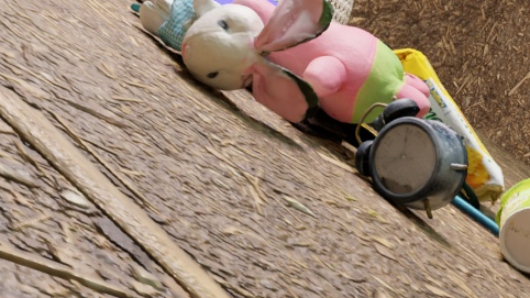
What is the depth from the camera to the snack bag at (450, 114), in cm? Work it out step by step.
Edges: (411, 48), (496, 200)
Physical size across the line of sight ≈ 23.4 cm
Size in the image = √((496 - 411)² + (200 - 48)²) = 174 px
Focal length ≈ 1010 px
Distance from the camera = focal length · physical size / size in the image = 1010 · 23.4 / 174 = 135.8 cm
